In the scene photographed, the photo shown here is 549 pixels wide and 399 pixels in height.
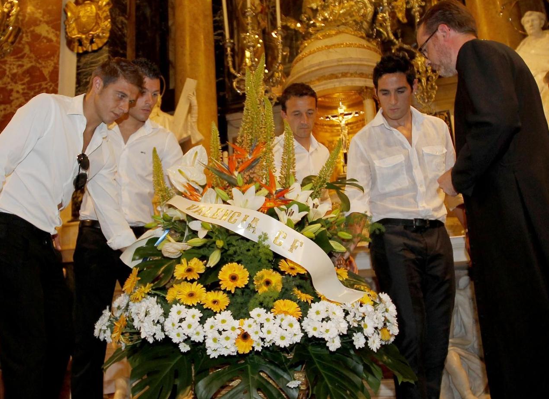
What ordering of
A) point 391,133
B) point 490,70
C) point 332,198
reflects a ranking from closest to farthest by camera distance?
point 490,70
point 391,133
point 332,198

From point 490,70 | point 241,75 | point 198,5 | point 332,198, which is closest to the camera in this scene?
point 490,70

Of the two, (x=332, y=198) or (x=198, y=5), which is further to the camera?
(x=198, y=5)

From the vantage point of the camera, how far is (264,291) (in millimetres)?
2025

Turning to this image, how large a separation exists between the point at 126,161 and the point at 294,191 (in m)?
1.19

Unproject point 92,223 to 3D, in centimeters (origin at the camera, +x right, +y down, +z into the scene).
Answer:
(-88, 12, 277)

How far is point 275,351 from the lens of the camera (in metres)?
2.02

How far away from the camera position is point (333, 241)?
222cm

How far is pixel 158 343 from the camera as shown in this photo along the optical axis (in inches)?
82.8

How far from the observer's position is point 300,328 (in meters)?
1.97

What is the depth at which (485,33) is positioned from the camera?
5739 millimetres

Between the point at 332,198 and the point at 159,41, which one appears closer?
the point at 332,198

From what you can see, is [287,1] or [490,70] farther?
[287,1]

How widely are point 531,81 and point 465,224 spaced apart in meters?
0.97

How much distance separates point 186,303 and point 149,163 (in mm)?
1286

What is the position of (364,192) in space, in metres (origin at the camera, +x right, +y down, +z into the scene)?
(0.43, -0.03, 2.72)

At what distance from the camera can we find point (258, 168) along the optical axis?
7.47 feet

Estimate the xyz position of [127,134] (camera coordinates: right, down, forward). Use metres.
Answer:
(-0.81, -0.36, 3.16)

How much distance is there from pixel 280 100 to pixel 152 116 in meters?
3.19

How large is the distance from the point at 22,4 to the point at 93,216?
5597 millimetres

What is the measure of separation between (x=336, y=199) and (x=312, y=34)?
3.65m

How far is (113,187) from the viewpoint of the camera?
2.73 metres

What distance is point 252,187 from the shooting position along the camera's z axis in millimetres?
2153
